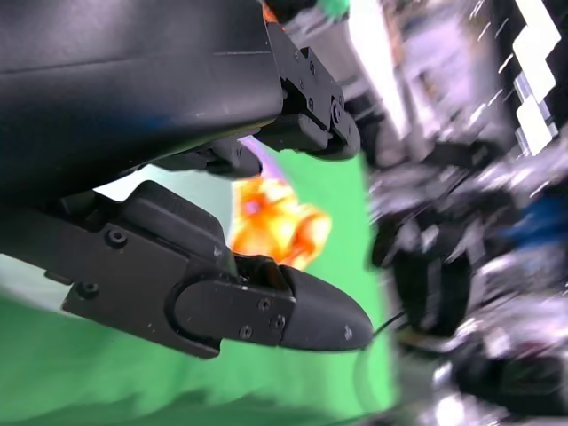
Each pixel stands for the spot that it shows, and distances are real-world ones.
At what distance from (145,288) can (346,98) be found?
144.7cm

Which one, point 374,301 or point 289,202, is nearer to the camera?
point 289,202

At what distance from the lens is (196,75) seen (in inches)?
2.74

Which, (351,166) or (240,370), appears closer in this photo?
(240,370)

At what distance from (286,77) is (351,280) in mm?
625

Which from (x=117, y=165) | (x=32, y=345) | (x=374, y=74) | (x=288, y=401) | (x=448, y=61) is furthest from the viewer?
(x=448, y=61)

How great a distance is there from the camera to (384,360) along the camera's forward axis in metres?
0.74

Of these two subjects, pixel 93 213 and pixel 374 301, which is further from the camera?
pixel 374 301

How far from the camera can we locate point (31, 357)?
0.22 m

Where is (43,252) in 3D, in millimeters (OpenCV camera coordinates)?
(-53, 8, 74)

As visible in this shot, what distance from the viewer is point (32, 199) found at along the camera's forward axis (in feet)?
0.20

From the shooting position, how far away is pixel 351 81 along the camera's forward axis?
1.34 metres

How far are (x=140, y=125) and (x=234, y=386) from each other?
36.5 centimetres

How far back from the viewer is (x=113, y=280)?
8.4cm

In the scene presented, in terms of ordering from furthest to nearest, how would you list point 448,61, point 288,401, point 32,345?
1. point 448,61
2. point 288,401
3. point 32,345

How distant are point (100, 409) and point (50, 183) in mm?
260

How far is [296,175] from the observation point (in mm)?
606

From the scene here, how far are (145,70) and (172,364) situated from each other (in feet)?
1.00

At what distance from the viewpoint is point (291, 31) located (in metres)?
1.06

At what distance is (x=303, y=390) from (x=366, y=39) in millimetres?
1245

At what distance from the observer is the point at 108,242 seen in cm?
8.2

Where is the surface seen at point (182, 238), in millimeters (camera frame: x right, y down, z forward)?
(-30, 7, 98)

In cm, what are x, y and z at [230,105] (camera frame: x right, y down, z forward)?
(-1.3, -2.4, 7.6)
